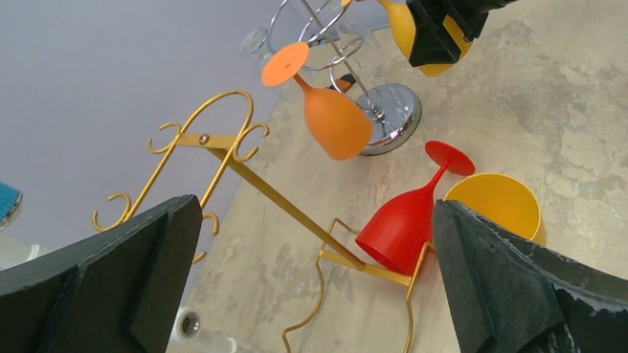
I'd like the distance from the camera to the white pipe located at (1, 251). Use millimeters. Digits only. -> 359
Identify whether the white pipe located at (1, 251) is left or right of the gripper in the image. -> left
